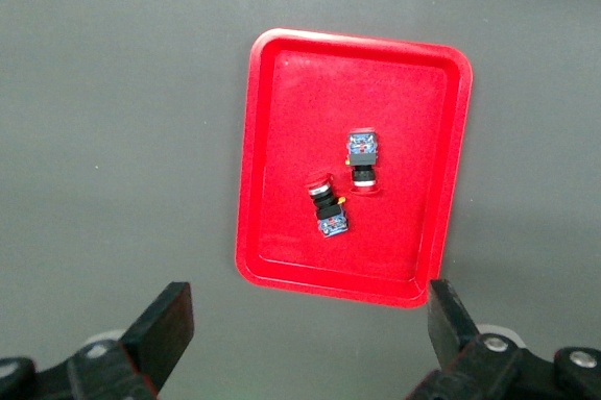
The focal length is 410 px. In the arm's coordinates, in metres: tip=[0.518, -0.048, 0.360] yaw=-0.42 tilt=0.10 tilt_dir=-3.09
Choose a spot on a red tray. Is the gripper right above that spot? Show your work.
Red tray: pixel (359, 41)
Where the gripper would land: (354, 167)
Error right in the picture ~ 0.007 m
Error up in the picture ~ 0.153 m
Picture right, in the arm's axes = (cos(yaw), sin(yaw)) = (cos(-0.42), sin(-0.42)) = (0.913, -0.408)
Picture up, in the arm's axes = (-sin(yaw), cos(yaw)) = (0.408, 0.913)
Move = error right * picture right + error up * picture up = 0.007 * (0.913, -0.408) + 0.153 * (0.408, 0.913) = (0.069, 0.137) m
Target = tip + move = (0.518, -0.048) + (0.069, 0.137) = (0.587, 0.089) m
Length of the move = sqrt(0.069**2 + 0.137**2) = 0.153 m
Lined up (within 0.02 m)? 0.153 >= 0.02, so no
